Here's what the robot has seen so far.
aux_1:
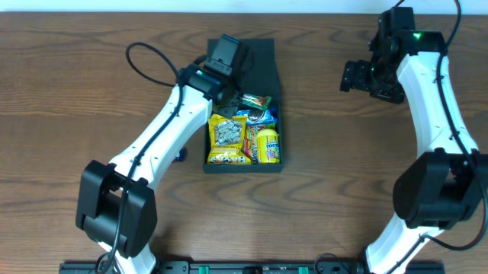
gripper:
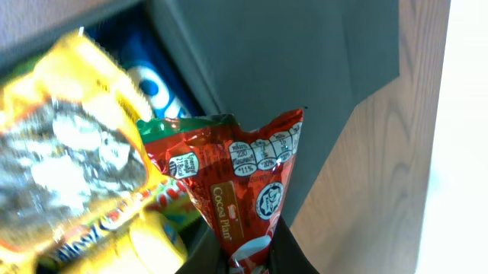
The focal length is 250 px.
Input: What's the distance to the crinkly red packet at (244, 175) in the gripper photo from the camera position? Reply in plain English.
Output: The distance between the camera and the crinkly red packet at (244, 175) in the gripper photo comes out to 6.1 cm.
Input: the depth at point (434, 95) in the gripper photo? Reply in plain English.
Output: Seen from the camera, point (434, 95) in the gripper photo lies at a depth of 37.8 cm.
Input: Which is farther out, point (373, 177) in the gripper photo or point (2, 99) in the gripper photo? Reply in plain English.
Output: Between point (373, 177) in the gripper photo and point (2, 99) in the gripper photo, the one lying at greater depth is point (373, 177) in the gripper photo.
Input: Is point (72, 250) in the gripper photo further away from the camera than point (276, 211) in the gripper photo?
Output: Yes.
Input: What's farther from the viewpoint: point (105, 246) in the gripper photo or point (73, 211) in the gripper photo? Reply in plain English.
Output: Checking point (105, 246) in the gripper photo against point (73, 211) in the gripper photo, the farther from the camera turns out to be point (105, 246) in the gripper photo.
